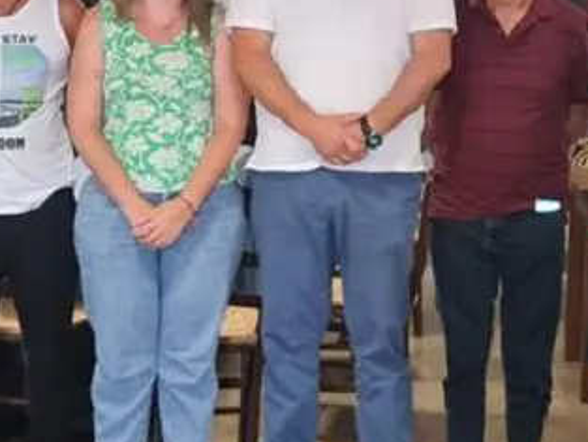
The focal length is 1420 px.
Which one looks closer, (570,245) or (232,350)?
(232,350)

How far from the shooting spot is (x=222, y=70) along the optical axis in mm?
3249

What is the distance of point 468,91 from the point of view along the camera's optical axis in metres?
3.24

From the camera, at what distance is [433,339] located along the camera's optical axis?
5.77m

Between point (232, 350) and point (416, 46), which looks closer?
point (416, 46)

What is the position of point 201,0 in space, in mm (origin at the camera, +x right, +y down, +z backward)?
(-215, -512, -3288)

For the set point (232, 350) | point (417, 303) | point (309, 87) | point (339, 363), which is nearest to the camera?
point (309, 87)

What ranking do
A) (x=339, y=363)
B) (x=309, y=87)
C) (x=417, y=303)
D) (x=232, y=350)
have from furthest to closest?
(x=417, y=303) → (x=339, y=363) → (x=232, y=350) → (x=309, y=87)

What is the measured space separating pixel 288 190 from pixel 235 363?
4.19 ft

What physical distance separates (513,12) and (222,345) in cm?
116

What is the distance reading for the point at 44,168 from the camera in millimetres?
3306

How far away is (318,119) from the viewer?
313 cm

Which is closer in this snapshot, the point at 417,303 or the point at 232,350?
the point at 232,350

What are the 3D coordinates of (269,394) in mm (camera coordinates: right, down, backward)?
(-58, 404, -3365)

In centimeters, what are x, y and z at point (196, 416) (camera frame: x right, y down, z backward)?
(-23, 46, -341)

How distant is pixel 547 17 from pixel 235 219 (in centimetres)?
85

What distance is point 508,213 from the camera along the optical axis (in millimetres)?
3232

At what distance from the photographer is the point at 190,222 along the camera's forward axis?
128 inches

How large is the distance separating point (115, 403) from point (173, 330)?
0.75 feet

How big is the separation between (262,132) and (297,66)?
0.57 feet

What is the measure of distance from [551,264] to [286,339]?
0.63 m

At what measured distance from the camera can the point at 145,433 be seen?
348 cm

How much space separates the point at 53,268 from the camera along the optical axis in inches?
132
